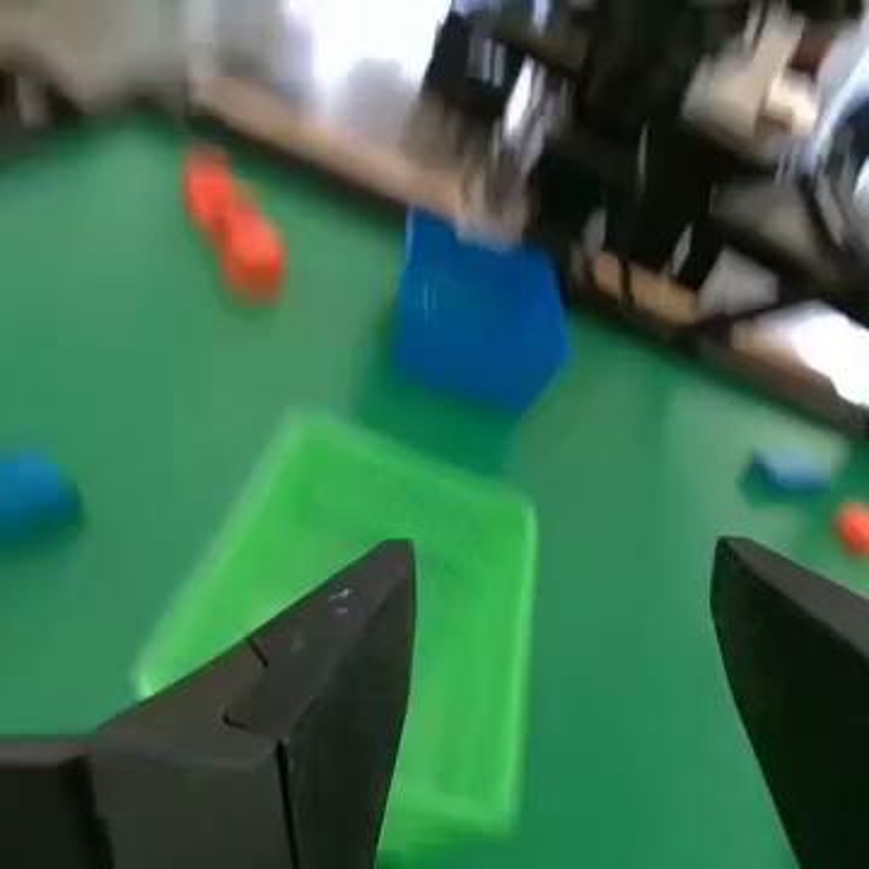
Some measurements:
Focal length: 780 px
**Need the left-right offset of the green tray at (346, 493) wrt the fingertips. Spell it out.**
left by seventy-six millimetres

